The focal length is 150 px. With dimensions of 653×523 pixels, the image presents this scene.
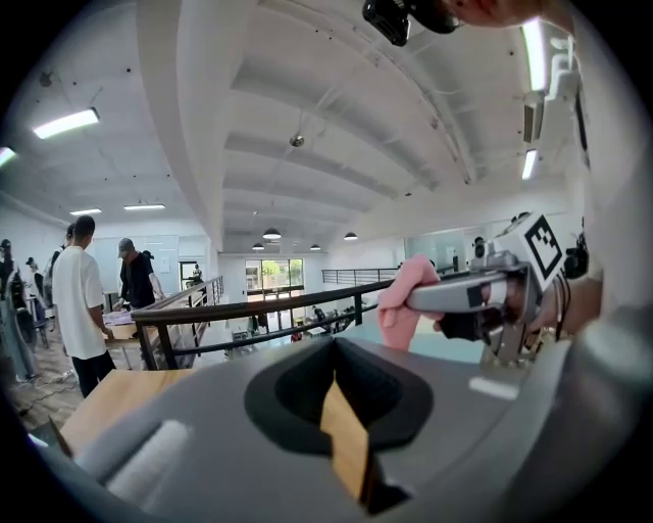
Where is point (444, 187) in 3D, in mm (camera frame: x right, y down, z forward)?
(3924, -2575, 4353)

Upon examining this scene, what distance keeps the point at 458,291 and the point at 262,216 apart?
656.7 cm

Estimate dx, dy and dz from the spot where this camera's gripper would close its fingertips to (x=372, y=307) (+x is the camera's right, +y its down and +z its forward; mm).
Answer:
(423, 428, 1419)

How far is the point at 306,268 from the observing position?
6.846m

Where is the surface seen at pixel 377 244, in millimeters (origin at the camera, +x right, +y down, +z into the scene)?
(1978, -728, 6492)

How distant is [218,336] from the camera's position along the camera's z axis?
2.259 metres

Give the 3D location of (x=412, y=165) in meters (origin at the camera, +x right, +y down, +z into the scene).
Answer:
(2.247, -2.640, 3.574)

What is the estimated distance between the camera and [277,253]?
6711 mm

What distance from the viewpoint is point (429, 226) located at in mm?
5003

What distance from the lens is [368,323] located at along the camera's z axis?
117.8 centimetres

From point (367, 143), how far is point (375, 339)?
3397mm

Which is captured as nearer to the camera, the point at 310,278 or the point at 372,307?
the point at 372,307

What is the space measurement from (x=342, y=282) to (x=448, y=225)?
15.563 feet

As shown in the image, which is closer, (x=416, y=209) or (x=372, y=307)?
(x=372, y=307)

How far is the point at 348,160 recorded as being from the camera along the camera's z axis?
143.97 inches

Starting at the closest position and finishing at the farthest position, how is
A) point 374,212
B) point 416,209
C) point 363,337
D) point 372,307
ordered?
point 363,337
point 372,307
point 416,209
point 374,212

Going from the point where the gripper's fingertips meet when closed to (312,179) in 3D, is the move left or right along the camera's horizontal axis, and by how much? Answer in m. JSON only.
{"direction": "left", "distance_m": 0.568}

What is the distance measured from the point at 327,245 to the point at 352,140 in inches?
202.08

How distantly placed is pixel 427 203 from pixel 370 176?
236.8cm

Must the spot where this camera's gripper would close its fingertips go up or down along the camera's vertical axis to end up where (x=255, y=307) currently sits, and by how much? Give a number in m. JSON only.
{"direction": "down", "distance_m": 0.231}

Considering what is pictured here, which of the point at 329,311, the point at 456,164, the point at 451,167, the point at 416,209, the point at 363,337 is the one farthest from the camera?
the point at 329,311

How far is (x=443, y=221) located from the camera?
4.636m

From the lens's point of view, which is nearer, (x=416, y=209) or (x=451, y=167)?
(x=451, y=167)

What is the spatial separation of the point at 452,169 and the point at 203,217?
6218 mm

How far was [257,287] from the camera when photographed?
20.857 feet

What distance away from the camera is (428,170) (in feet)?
12.163

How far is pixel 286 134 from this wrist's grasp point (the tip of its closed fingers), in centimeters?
374.1
